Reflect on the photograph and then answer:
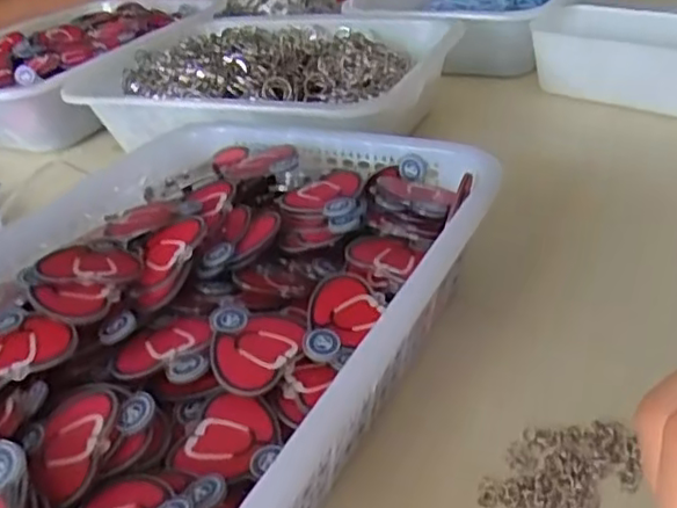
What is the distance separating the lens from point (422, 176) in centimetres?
46.1

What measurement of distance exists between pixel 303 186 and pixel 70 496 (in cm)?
22.9

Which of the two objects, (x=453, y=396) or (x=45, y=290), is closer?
(x=45, y=290)

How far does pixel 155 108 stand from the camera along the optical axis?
2.045ft

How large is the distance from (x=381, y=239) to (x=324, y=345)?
8.8cm

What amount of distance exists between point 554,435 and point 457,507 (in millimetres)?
59

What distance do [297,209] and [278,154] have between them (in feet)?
0.23

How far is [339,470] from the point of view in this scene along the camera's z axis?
0.35 m

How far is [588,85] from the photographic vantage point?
663mm

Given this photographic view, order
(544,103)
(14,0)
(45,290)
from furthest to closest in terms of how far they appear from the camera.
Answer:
(14,0) > (544,103) > (45,290)

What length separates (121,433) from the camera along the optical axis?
12.70 inches

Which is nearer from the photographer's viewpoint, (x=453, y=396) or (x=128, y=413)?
(x=128, y=413)

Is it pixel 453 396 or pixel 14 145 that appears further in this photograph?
pixel 14 145

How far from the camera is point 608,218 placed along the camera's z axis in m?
0.61

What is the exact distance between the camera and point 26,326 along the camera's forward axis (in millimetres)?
367

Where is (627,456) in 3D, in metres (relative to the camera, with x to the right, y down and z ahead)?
(0.134, 0.094, 0.328)

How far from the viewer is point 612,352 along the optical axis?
625 millimetres

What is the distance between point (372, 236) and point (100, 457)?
0.19m

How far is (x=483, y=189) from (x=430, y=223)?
0.119 ft

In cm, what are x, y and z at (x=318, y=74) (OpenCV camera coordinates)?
(-1.8, -16.7, 66.8)

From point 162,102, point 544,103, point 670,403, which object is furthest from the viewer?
point 544,103

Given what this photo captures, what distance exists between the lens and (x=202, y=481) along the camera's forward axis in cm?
29.0

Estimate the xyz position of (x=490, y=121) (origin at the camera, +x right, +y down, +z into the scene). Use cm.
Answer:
(14.4, -12.6, 66.7)
